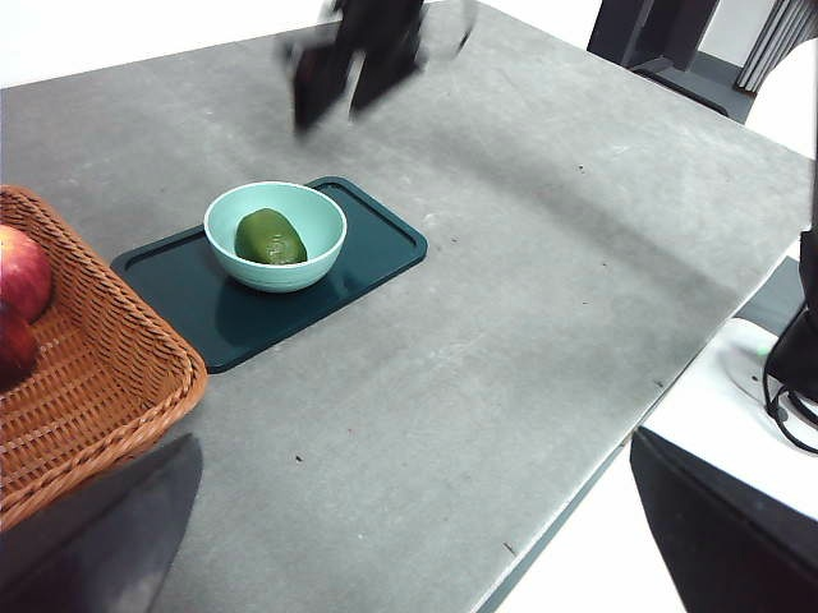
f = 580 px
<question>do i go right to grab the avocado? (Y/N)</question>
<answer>N</answer>
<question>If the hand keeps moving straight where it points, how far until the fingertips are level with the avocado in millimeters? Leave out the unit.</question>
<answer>398</answer>
